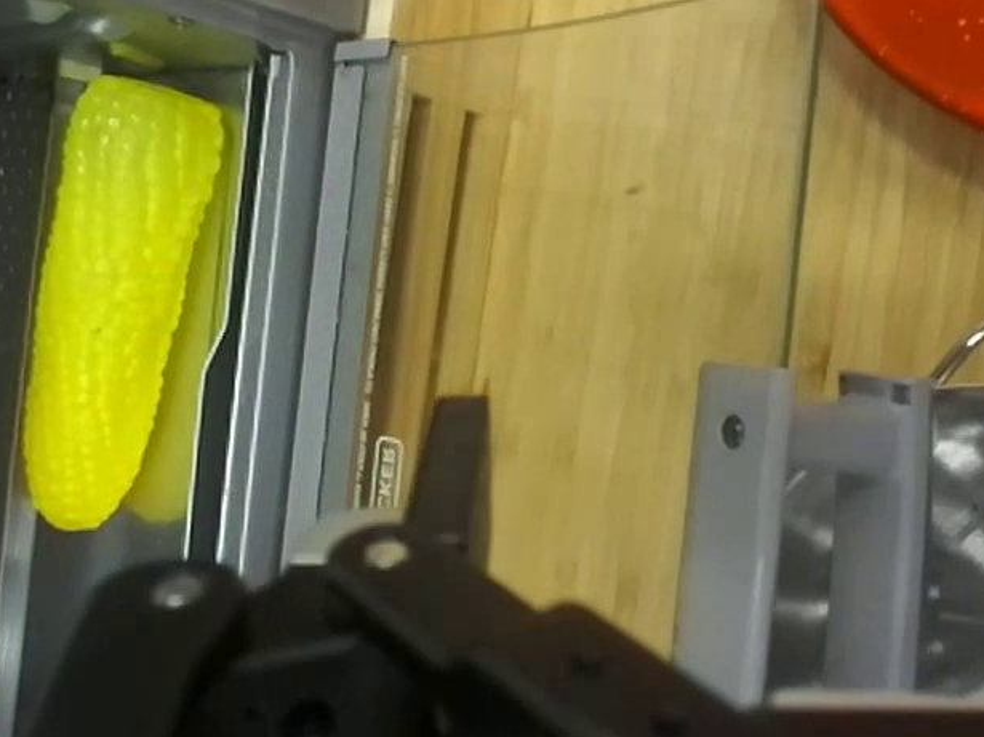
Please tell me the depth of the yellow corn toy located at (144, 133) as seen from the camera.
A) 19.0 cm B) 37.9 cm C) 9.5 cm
B
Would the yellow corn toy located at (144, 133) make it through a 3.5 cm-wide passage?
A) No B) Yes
A
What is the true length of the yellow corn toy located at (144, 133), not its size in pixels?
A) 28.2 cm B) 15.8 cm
B
